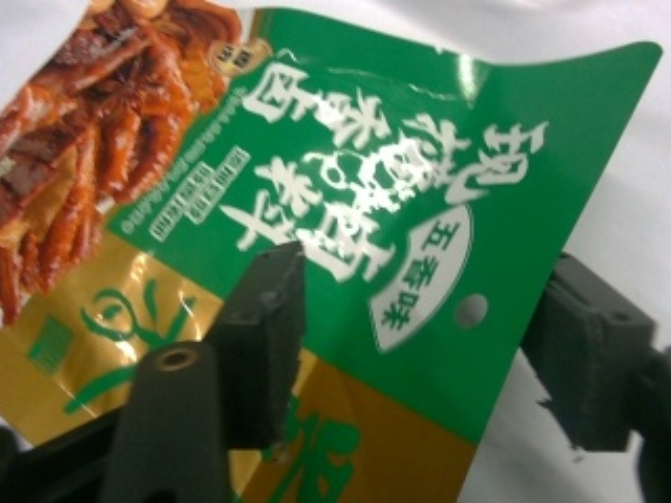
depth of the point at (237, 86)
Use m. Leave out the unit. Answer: 0.159
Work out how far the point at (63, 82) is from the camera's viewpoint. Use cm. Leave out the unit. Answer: 19.0
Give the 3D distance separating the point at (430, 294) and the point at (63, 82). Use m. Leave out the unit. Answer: 0.172
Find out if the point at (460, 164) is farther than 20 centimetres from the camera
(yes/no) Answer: No
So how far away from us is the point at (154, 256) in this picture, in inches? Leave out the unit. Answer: 5.5
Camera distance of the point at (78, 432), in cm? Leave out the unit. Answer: 6.4
